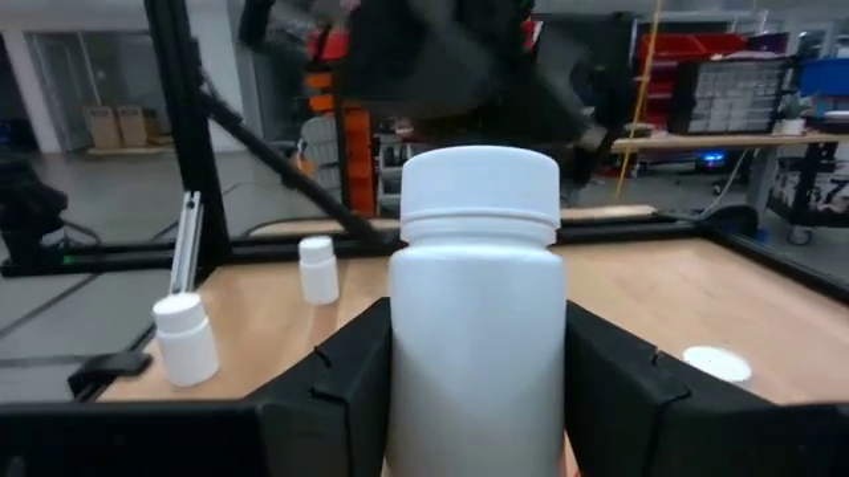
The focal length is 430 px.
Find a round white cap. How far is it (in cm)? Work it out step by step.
Position in the image: (467, 179)
Edges: (403, 182), (559, 187)
Span in pixels = √((559 − 403)² + (187 − 182)²) = 156 px
Real span ≈ 3.2 cm
Distance from the camera = focal length × real span ÷ span in pixels = 430 × 3.2 ÷ 156 = 8.8 cm
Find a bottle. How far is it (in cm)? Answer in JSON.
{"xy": [475, 273], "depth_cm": 7.8}
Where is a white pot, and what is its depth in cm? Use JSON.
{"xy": [791, 127], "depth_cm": 236.5}
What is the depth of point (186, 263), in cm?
52.9
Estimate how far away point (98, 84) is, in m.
4.88
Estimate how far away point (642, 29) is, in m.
4.27
